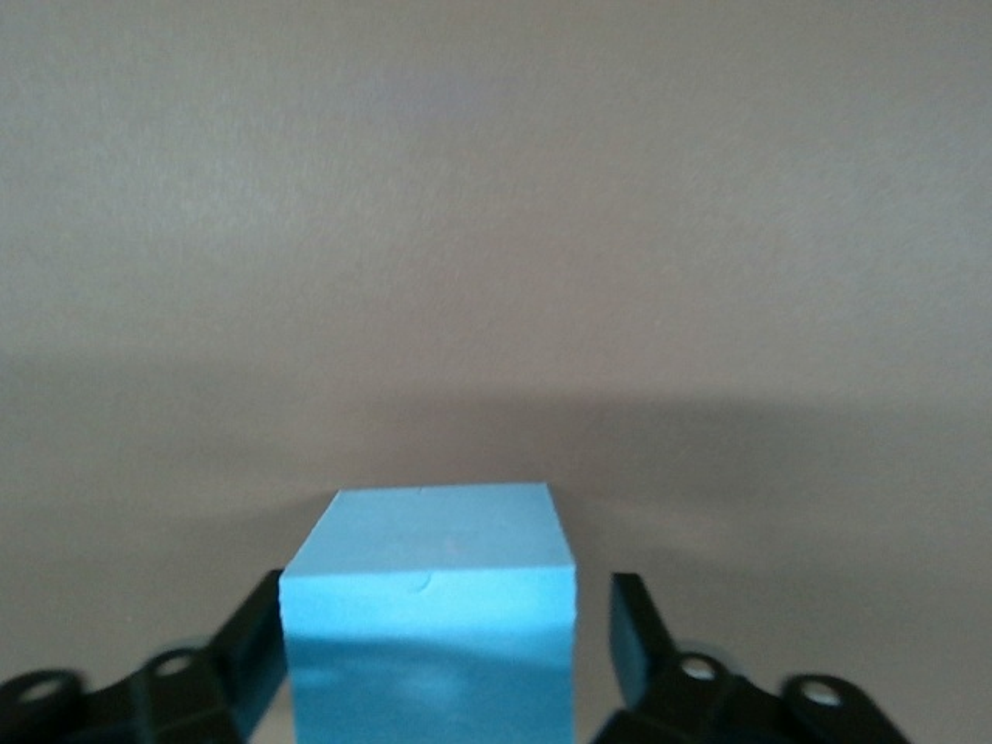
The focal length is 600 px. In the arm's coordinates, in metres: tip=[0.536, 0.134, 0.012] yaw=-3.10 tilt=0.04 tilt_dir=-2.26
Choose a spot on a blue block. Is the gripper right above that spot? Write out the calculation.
Blue block: at (427, 620)
Spot straight below the gripper: (460, 592)
Error right in the picture ≈ -0.005 m
Error up in the picture ≈ 0.013 m (as if seen from straight overhead; perspective puts the point's pixel below the landing spot)
Picture right, in the arm's axes = (cos(yaw), sin(yaw)) = (cos(-3.10), sin(-3.10)) = (-0.999, -0.042)
Picture up, in the arm's axes = (-sin(yaw), cos(yaw)) = (0.042, -0.999)
Move = error right * picture right + error up * picture up = -0.005 * (-0.999, -0.042) + 0.013 * (0.042, -0.999) = (0.006, -0.013) m
Target = tip + move = (0.536, 0.134) + (0.006, -0.013) = (0.542, 0.121) m
Length of the move = sqrt(0.006^2 + (-0.013)^2) = 0.014 m
Lined up (within 0.02 m)? 0.014 < 0.02, so yes
